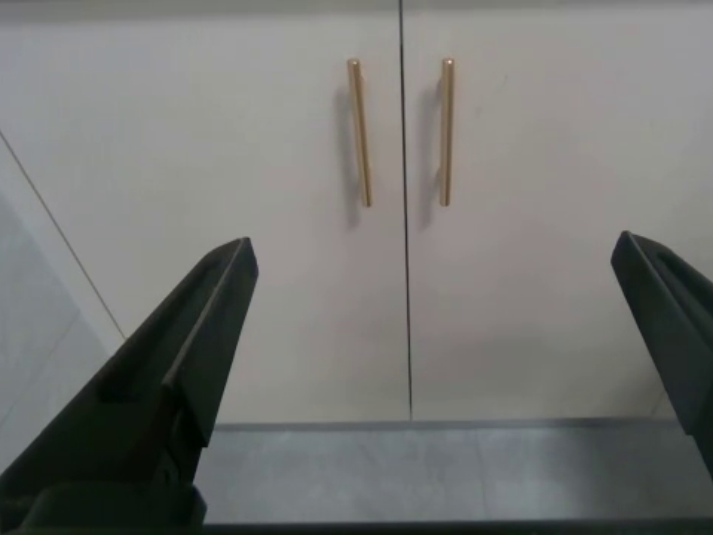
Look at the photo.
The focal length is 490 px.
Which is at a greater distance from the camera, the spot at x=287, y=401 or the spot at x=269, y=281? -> spot at x=287, y=401
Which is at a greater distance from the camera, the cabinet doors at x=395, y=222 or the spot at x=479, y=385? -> spot at x=479, y=385
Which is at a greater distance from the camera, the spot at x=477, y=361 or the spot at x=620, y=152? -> spot at x=477, y=361
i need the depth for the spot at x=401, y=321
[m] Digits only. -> 0.595
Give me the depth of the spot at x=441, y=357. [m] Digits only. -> 0.640
